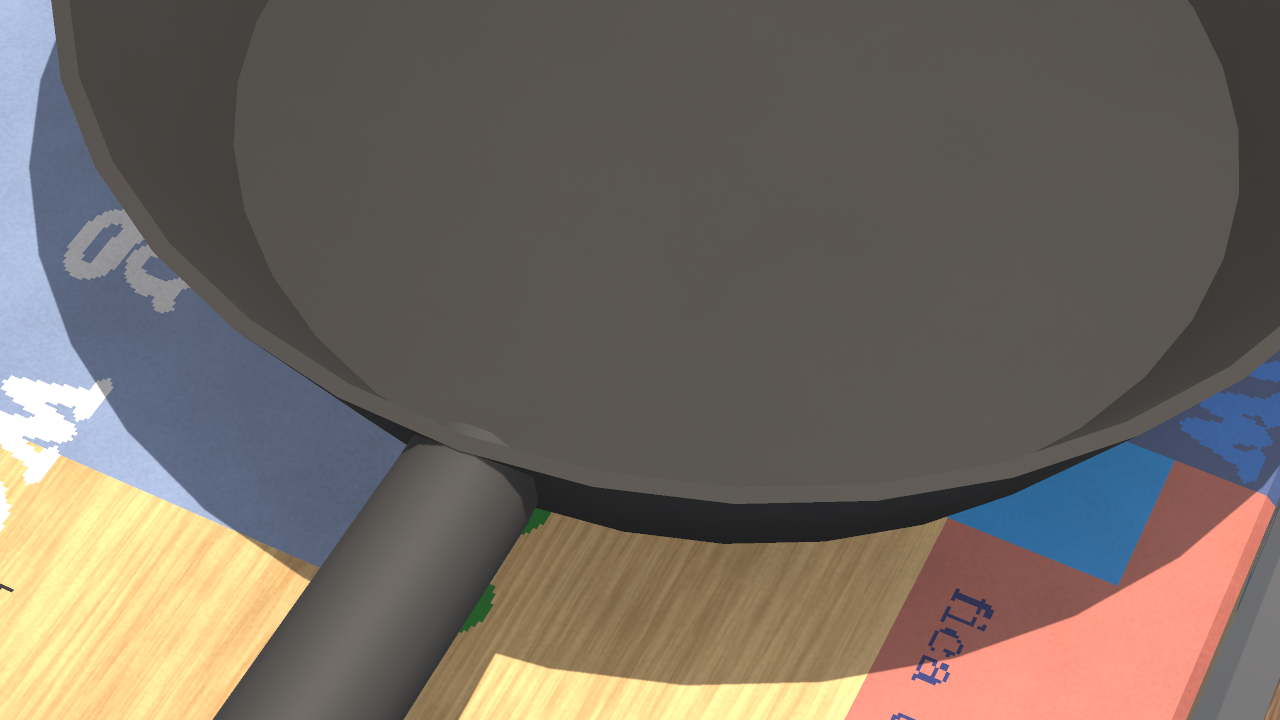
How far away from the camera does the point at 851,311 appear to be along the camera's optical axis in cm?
47.1

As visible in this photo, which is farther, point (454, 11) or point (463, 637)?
point (454, 11)

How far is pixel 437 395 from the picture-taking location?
18.01 inches

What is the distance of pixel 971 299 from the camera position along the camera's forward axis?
0.474 m

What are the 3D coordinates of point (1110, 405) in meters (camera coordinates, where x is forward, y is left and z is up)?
(0.458, -0.080, -0.008)

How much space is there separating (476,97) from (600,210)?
0.118 feet

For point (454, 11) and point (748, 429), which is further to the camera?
point (454, 11)

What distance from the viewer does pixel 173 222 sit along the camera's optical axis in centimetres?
43.7

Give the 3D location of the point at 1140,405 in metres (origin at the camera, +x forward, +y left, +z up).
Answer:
(0.431, -0.080, -0.007)

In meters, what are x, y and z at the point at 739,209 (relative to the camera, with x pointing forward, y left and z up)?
(0.485, -0.018, 0.027)

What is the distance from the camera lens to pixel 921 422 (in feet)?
1.497

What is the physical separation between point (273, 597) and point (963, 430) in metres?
0.118

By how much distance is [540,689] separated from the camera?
0.427m

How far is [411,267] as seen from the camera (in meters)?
0.475

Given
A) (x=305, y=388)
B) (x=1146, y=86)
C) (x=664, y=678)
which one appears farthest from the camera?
(x=1146, y=86)

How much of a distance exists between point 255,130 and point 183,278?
3.20 inches

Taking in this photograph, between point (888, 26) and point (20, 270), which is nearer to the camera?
point (20, 270)

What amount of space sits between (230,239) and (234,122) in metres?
0.039

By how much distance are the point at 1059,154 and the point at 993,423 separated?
0.065 m

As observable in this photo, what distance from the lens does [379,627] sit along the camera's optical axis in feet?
1.226

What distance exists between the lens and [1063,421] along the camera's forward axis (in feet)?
1.500

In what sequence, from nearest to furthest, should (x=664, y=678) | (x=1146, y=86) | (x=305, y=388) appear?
(x=664, y=678) < (x=305, y=388) < (x=1146, y=86)

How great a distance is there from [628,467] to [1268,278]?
0.369ft
